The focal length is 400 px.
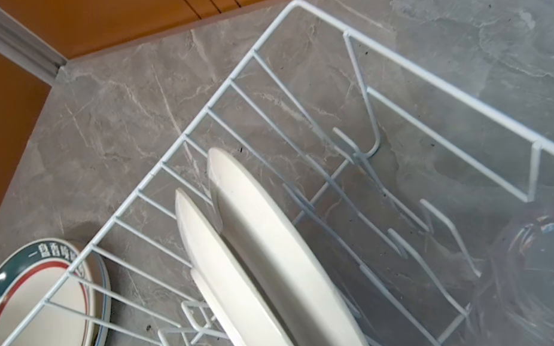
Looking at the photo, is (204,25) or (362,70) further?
(204,25)

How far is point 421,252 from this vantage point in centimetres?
29.1

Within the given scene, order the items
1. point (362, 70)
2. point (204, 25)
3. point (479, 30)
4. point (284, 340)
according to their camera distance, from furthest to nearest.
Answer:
1. point (204, 25)
2. point (362, 70)
3. point (479, 30)
4. point (284, 340)

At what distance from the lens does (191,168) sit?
0.476 m

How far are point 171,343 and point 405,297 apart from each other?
0.229 meters

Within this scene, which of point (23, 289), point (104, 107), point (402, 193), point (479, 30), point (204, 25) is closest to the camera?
point (402, 193)

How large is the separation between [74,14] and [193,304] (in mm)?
526

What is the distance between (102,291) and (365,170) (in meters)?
0.276

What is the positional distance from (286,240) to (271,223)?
0.010 m

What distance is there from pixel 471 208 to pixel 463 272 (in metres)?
0.048

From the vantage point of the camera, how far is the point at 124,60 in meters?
0.667

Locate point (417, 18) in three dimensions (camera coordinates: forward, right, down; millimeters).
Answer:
(394, 140, -141)

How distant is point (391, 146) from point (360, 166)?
0.104ft

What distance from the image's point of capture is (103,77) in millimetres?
679

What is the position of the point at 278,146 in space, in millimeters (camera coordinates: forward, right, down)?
(421, 5, -24)

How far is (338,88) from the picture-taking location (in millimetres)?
410

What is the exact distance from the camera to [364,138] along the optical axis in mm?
367

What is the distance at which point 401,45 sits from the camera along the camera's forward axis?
39.0cm

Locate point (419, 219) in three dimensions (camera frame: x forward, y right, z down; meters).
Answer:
(0.295, 0.110, 0.034)

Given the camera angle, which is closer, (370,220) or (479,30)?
(370,220)

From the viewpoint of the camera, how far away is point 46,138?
69.2cm

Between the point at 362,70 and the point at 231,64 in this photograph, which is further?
the point at 231,64

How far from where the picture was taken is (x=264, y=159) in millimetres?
423
